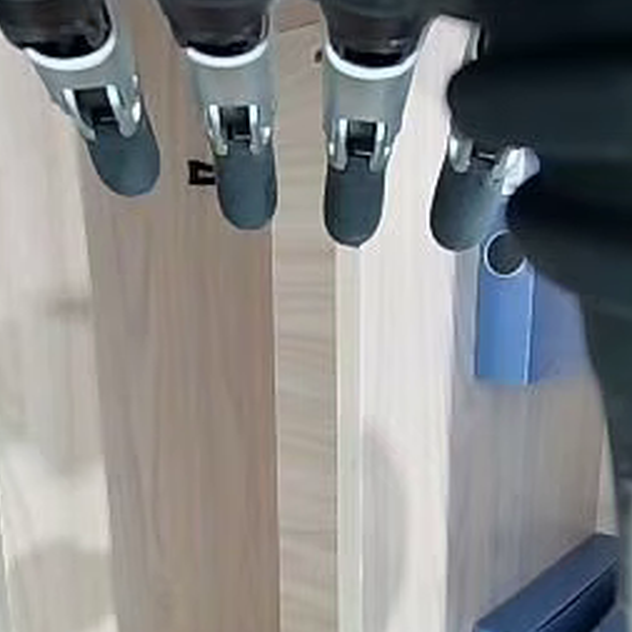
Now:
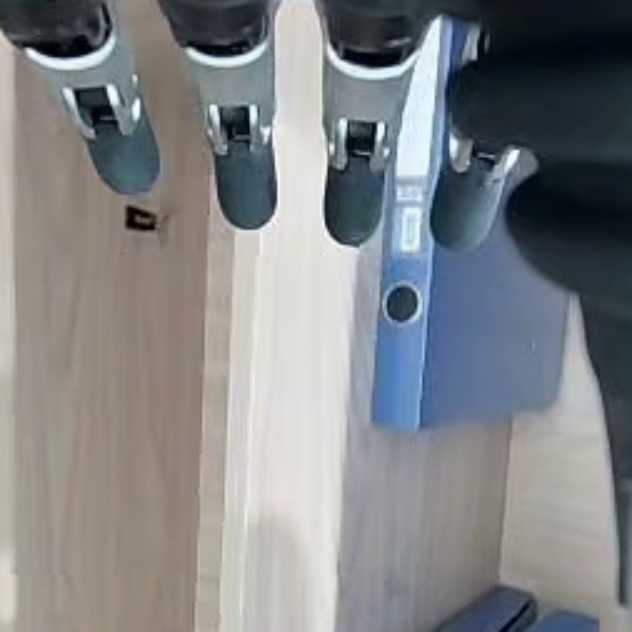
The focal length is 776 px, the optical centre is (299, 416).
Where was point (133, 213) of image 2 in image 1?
[196, 168]
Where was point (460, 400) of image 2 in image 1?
[559, 356]
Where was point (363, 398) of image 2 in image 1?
[467, 354]
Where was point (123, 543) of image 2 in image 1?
[209, 501]
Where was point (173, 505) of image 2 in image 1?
[253, 460]
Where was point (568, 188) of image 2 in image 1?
on the gripper
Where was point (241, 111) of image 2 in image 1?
on the gripper
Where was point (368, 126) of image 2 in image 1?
on the gripper
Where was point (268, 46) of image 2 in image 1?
on the gripper
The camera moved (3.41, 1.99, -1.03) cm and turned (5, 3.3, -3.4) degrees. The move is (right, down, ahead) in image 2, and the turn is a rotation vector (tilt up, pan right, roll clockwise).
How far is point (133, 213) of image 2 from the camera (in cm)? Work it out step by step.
Same point in image 1: (196, 168)
Lens distortion: small
With the camera's turn undone = (196, 168) rotated by (-5, -3.3, 3.4) degrees = (166, 232)
Disparity in x = 166 − 133 = 33 px
Pixels from centre = 166 − 299 = -133 px
Depth = (focal length × move right − pixels from centre × move ahead) ÷ disparity = (776 × 3.41 − (-133) × (-1.03)) ÷ 33 = (2646.16 − 136.99) ÷ 33 = 2509.17 ÷ 33 = 76.0 cm
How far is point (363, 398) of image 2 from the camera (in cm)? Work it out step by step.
Same point in image 1: (467, 354)
Lens distortion: small
With the camera's turn undone = (467, 354) rotated by (-5, -3.3, 3.4) degrees = (422, 431)
Disparity in x = 422 − 363 = 59 px
Pixels from centre = 422 − 299 = 123 px
Depth = (focal length × move right − pixels from centre × move ahead) ÷ disparity = (776 × 3.41 − 123 × (-1.03)) ÷ 59 = (2646.16 − (-126.69)) ÷ 59 = 2772.85 ÷ 59 = 47.0 cm
